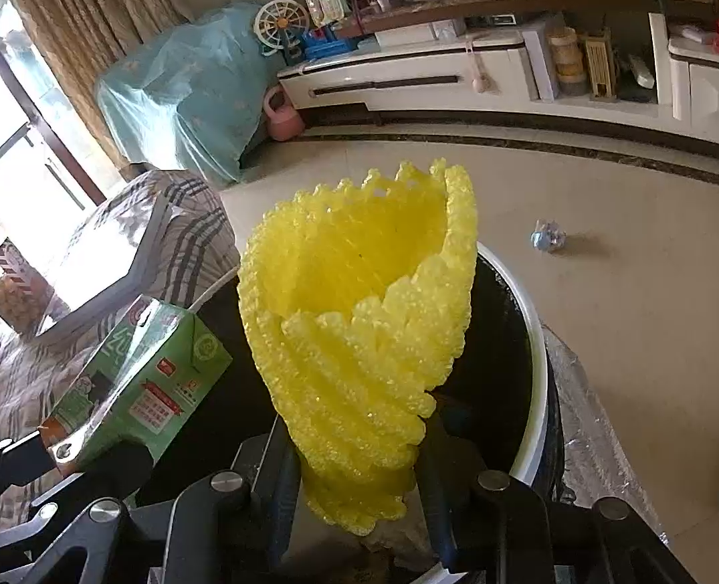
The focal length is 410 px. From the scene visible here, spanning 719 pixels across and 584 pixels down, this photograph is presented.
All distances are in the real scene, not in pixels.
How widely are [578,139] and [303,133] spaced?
4.048 ft

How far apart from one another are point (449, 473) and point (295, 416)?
0.117 ft

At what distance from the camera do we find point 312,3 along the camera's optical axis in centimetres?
141.2

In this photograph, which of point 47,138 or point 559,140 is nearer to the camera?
point 559,140

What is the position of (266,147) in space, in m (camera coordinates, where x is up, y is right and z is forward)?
(0.703, -0.448, 1.882)

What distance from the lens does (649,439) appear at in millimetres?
481

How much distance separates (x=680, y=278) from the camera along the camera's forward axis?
0.621 metres

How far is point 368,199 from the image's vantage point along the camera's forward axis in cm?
10.1

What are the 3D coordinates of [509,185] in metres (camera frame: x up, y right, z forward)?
(0.279, 0.394, 1.008)

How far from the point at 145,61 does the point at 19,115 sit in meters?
2.080

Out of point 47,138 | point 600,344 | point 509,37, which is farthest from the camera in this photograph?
point 47,138

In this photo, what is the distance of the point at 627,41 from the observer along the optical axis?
870mm

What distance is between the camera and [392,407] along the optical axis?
3.28 inches

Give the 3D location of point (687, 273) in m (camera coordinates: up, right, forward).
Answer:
(0.039, 0.645, 0.619)

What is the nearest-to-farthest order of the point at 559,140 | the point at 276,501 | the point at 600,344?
the point at 276,501, the point at 600,344, the point at 559,140

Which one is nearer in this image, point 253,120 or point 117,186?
point 253,120

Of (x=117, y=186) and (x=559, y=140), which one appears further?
(x=117, y=186)

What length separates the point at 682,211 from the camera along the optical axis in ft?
2.324

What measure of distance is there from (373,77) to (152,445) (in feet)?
4.844

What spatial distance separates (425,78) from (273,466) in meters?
1.373

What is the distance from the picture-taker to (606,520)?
2.38 inches

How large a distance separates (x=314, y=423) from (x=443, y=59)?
1.296 m

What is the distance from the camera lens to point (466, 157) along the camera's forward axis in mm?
1171
